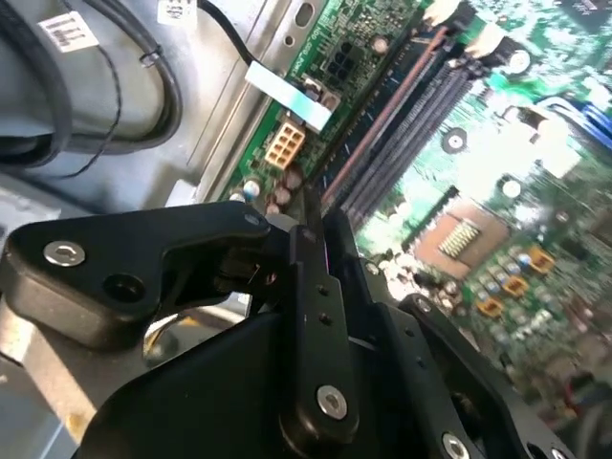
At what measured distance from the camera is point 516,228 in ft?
0.641

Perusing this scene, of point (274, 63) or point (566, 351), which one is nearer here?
point (274, 63)

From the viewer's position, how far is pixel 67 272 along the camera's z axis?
0.209 ft

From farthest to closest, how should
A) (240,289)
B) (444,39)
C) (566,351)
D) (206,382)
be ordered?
(566,351)
(444,39)
(240,289)
(206,382)

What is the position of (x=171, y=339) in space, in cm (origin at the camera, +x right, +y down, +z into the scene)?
(-8.7, 7.2, 24.4)

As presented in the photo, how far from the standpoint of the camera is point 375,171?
17.4 cm

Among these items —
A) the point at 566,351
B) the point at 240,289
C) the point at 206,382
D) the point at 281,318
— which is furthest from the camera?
the point at 566,351

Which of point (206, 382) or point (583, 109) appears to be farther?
point (583, 109)

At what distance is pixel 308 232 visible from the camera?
0.407 feet

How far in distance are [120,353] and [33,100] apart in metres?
0.158

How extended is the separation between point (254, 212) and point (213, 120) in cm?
8.4

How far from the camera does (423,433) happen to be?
0.064 metres

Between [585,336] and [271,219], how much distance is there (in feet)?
0.736

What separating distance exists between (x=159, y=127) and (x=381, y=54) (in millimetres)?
105

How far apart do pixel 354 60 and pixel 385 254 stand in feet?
0.324

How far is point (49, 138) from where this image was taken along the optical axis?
16.0 centimetres

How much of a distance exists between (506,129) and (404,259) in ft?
0.259

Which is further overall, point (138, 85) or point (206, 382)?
point (138, 85)

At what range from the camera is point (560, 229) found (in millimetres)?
196

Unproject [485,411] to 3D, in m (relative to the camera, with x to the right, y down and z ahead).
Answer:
(0.042, 0.043, 0.087)

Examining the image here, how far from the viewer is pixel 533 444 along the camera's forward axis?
0.077 m

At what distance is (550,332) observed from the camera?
23.3 cm

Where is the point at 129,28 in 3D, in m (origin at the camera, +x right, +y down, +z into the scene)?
(-0.069, -0.079, 0.148)
